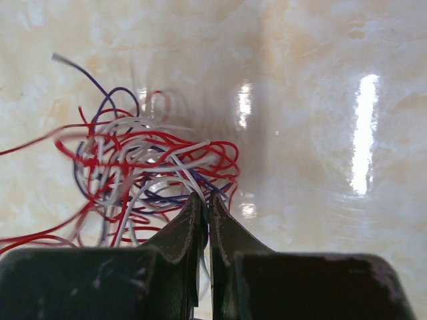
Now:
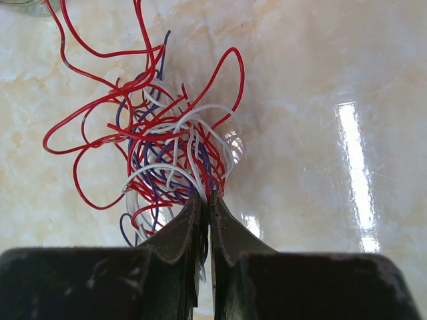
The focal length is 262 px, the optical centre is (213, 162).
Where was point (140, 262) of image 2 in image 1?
on the gripper
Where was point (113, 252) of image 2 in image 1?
on the gripper
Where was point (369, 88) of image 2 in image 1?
out of view
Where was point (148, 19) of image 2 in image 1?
out of view
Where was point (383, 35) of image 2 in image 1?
out of view
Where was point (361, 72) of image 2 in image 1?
out of view
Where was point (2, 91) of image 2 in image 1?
out of view
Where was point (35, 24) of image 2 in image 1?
out of view
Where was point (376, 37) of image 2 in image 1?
out of view
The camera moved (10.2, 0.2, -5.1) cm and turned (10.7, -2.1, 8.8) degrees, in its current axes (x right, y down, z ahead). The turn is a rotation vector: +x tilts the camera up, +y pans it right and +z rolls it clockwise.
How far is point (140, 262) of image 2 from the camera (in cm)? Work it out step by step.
Match in image 1: it moves with the camera, so can't triangulate
Depth by eye ≈ 3.3 cm
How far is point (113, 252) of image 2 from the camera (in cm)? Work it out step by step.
Match in image 1: it moves with the camera, so can't triangulate
Depth by eye ≈ 3.3 cm
